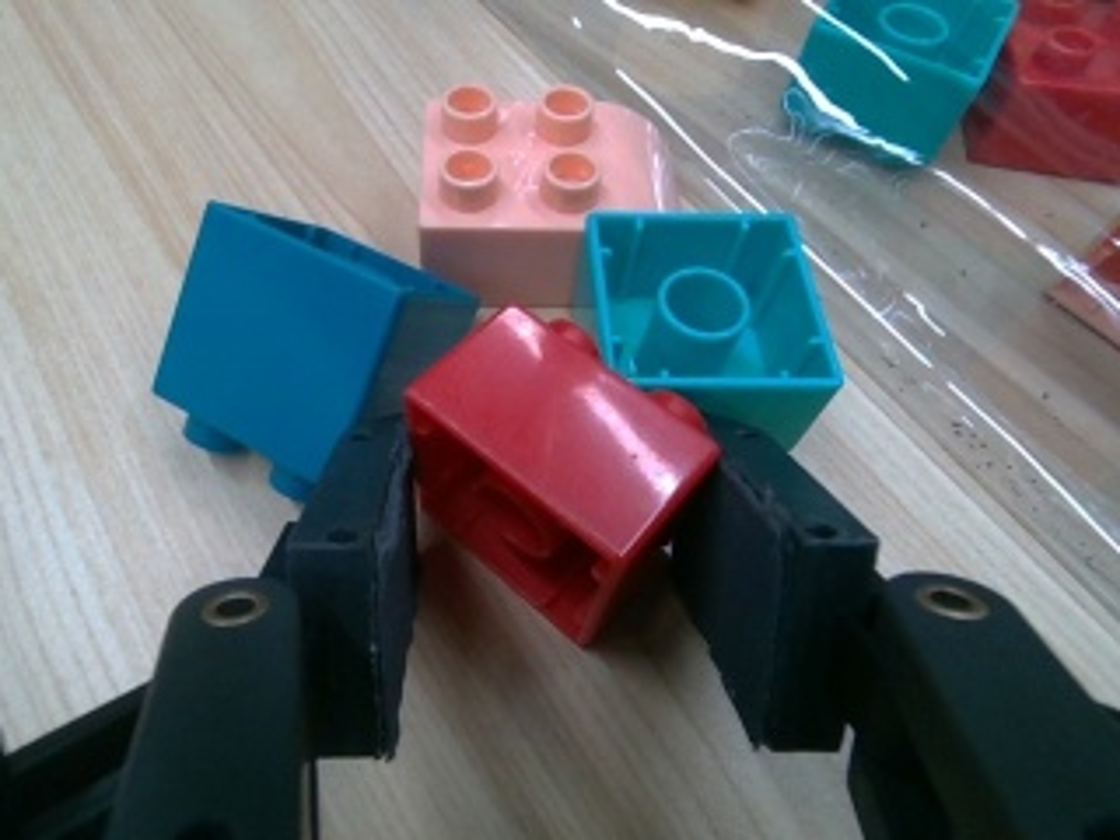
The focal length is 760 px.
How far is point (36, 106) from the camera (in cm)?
15.8
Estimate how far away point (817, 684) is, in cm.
7.1
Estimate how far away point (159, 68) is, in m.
0.165
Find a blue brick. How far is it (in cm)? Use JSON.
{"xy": [274, 341], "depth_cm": 9.9}
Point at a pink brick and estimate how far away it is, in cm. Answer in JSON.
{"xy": [526, 166], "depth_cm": 12.3}
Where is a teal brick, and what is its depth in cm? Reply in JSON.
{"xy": [705, 316], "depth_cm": 11.3}
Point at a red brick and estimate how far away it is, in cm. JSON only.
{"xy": [558, 467], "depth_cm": 7.4}
